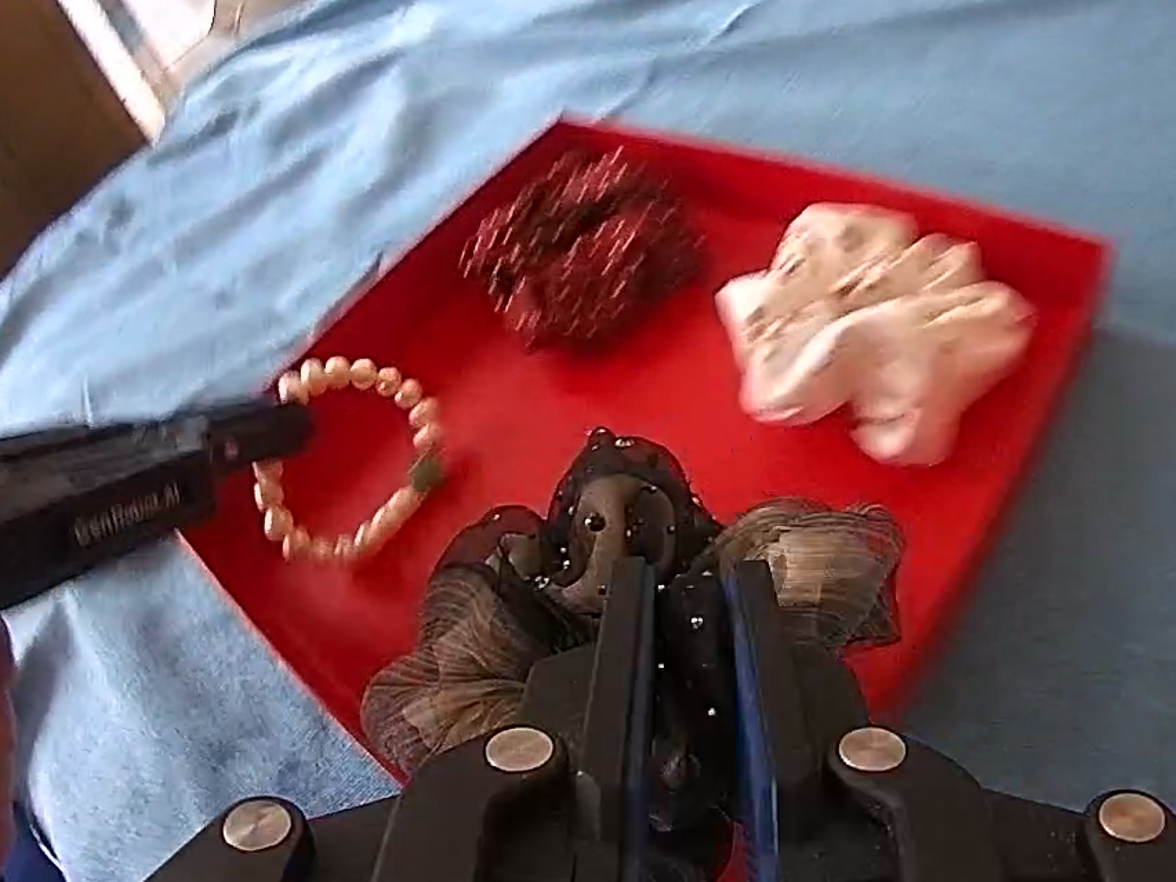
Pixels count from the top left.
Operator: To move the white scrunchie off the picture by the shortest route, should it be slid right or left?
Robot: right
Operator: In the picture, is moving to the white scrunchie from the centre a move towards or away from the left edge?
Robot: away from
